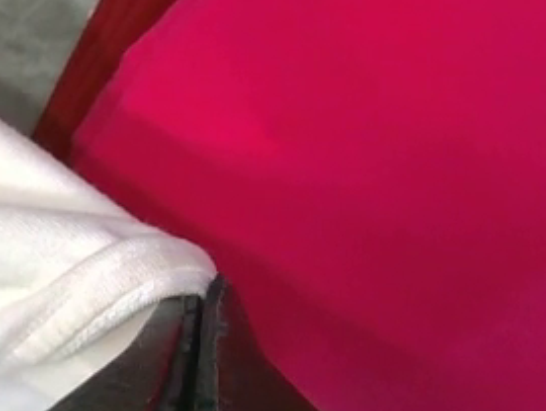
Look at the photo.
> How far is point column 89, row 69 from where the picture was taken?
21 cm
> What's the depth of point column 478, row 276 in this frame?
20 cm
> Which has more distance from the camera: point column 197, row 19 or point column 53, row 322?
point column 197, row 19
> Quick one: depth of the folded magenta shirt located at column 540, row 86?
20 cm
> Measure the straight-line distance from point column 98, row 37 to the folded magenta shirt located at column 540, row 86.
11 cm
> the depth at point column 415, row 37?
19 cm
